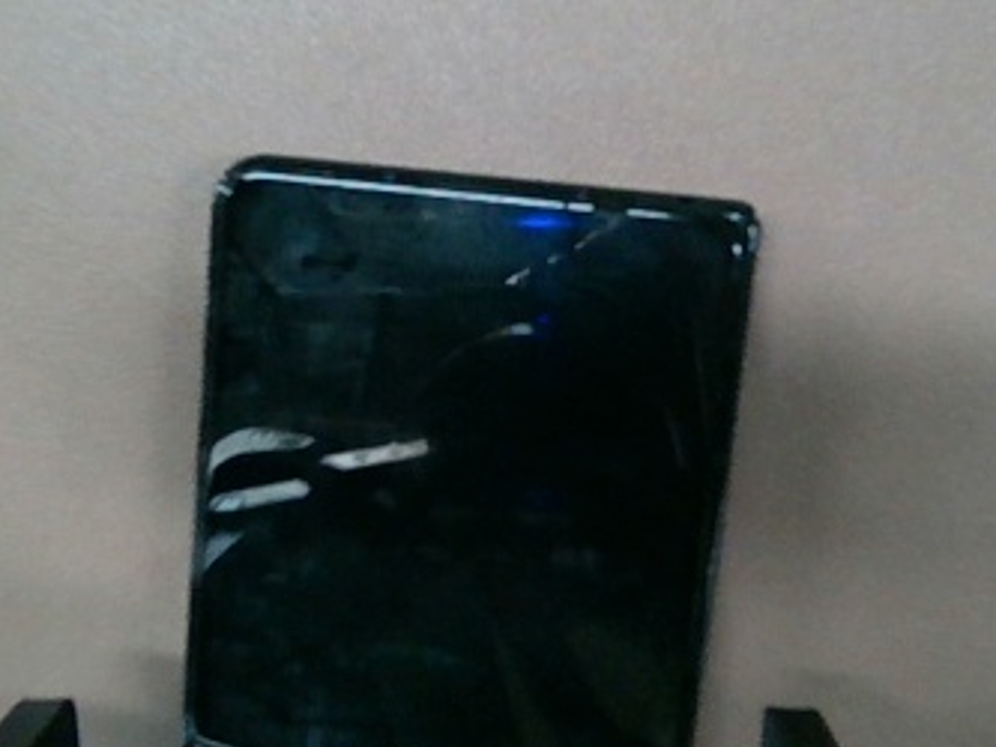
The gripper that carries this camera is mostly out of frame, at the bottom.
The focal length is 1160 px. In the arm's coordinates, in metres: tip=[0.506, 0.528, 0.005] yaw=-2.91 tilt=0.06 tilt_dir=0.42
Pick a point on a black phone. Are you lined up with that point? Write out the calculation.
Black phone: at (471, 401)
Spot straight below the gripper: (431, 736)
Gap right in the image ≈ 0.007 m
Gap up in the image ≈ 0.050 m
Image right, in the arm's axes = (cos(yaw), sin(yaw)) = (cos(-2.91), sin(-2.91)) = (-0.973, -0.230)
Image up, in the arm's axes = (-sin(yaw), cos(yaw)) = (0.230, -0.973)
Move = gap right × image right + gap up × image up = 0.007 × (-0.973, -0.230) + 0.050 × (0.230, -0.973) = (0.005, -0.050) m
Target = tip + move = (0.506, 0.528) + (0.005, -0.050) = (0.511, 0.478) m
Length of the move = √(0.005² + (-0.050)²) = 0.050 m
Lined up (within 0.02 m)? 0.050 ≥ 0.02, so no
